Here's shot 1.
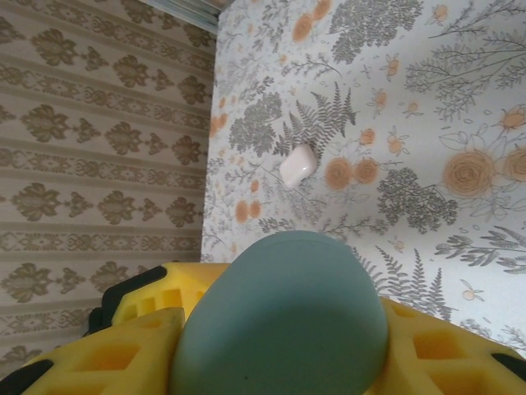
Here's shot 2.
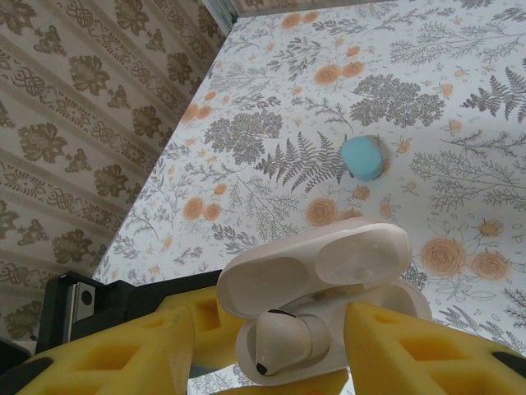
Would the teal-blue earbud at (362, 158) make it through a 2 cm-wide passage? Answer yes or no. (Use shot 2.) No
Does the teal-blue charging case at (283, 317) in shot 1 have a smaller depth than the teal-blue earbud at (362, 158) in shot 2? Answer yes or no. Yes
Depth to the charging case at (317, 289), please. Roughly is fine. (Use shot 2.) Around 10 cm
